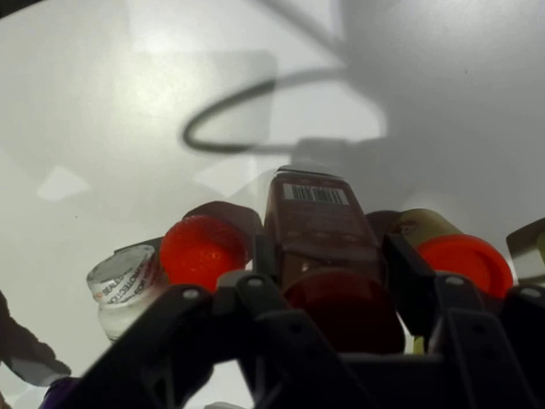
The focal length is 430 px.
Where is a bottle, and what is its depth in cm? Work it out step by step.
Location: (127, 280)
Edges: (98, 310), (156, 252)
Apparent span = √((156 − 98)² + (310 − 252)²) = 82 px
Physical span ≈ 4.2 cm
Distance = focal length × physical span / apparent span = 430 × 4.2 / 82 = 22.0 cm
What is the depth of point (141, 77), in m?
0.221
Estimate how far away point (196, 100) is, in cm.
22.3
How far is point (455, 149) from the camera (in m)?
0.222
